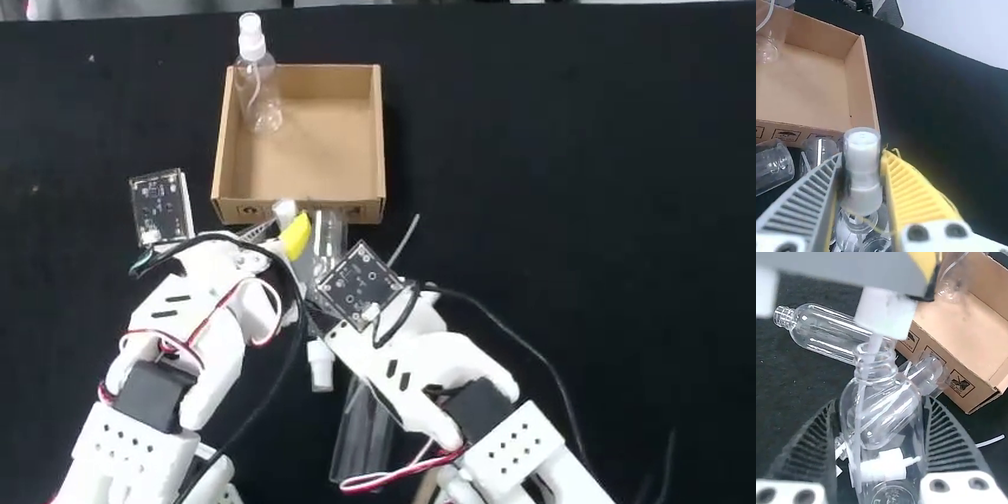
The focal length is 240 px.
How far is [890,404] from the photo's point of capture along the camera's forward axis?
4.32 inches

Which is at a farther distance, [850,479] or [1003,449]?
[1003,449]

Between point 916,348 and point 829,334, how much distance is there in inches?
3.14

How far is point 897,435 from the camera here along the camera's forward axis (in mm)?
116

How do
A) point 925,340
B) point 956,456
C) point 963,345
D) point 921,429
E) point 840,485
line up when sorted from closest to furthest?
point 956,456 < point 921,429 < point 840,485 < point 925,340 < point 963,345

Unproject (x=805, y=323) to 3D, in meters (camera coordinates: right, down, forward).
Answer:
(-0.063, -0.046, 0.201)

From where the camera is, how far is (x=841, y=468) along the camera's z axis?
184 mm

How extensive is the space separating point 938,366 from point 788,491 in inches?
6.25

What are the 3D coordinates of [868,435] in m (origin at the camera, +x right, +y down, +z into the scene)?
(-0.006, 0.027, 0.113)

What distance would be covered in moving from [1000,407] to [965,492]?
18.8cm

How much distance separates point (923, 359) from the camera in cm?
21.7

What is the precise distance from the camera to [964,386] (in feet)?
0.672

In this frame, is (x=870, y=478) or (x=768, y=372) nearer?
(x=870, y=478)

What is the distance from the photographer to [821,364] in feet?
0.746

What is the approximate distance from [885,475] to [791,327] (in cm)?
14.7

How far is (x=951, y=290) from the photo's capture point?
12.12 inches

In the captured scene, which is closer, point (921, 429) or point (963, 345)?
point (921, 429)

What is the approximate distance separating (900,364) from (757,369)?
13.0 cm

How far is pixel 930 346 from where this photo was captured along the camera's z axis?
0.687 ft

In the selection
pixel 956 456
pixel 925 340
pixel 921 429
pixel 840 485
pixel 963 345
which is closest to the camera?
pixel 956 456

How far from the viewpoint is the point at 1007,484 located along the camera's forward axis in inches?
7.97

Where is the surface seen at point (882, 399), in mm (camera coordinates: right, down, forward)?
(0, 10, 109)

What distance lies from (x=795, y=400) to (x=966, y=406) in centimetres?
15.1
